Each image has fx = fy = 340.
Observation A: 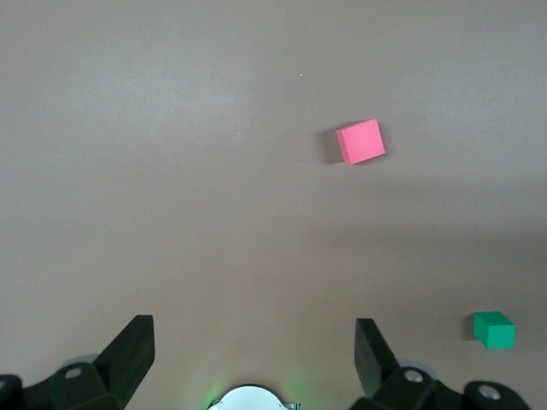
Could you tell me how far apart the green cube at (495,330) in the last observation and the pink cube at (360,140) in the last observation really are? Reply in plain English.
I get 44.5 cm.
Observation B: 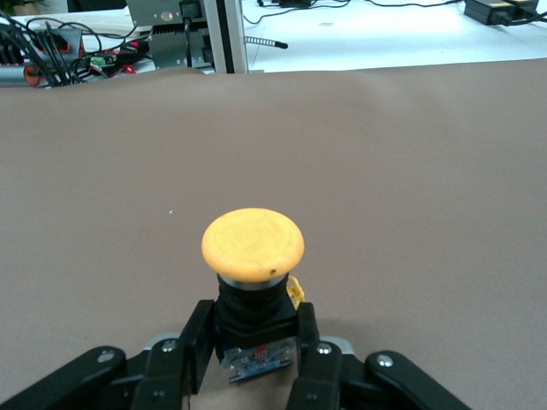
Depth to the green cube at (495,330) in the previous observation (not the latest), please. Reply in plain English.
Somewhere near 63.3 cm.
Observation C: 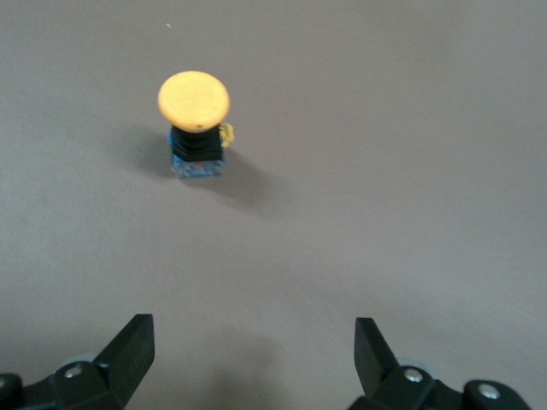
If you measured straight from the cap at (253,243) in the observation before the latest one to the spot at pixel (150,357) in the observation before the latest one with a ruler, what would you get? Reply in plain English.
5.1 cm or so.
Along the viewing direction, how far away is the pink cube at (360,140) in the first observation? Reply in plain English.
I'd say 56.1 cm.
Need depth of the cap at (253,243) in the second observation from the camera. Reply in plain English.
About 12.1 cm.
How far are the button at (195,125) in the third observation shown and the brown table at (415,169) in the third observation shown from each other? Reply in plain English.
That's roughly 19.4 cm.
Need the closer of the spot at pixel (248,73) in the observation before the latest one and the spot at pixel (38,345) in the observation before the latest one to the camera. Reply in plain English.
The spot at pixel (38,345) in the observation before the latest one is nearer.
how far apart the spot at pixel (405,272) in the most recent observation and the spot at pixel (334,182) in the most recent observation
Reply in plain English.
It comes to 8.7 cm.
